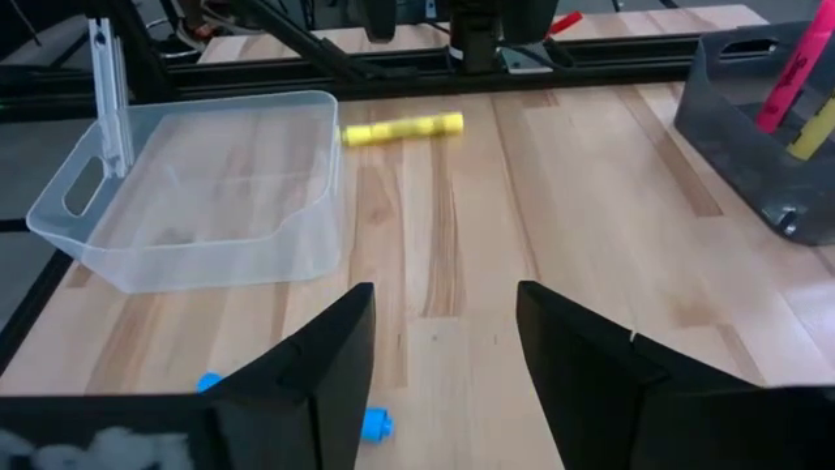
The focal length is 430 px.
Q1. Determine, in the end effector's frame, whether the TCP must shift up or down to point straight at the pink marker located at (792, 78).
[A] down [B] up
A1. [B] up

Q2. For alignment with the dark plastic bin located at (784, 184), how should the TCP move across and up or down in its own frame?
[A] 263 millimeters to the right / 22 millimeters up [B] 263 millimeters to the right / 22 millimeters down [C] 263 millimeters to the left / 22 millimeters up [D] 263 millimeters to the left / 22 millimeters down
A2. [B] 263 millimeters to the right / 22 millimeters down

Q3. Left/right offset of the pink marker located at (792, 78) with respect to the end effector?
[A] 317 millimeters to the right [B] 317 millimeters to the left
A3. [A] 317 millimeters to the right

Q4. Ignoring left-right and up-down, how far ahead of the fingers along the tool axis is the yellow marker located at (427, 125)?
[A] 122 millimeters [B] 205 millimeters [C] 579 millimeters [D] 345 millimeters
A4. [D] 345 millimeters

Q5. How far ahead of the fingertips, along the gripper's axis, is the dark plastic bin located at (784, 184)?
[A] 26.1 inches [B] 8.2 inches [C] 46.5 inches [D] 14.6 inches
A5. [B] 8.2 inches

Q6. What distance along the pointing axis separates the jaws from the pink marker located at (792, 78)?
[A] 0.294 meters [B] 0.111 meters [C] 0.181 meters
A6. [A] 0.294 meters

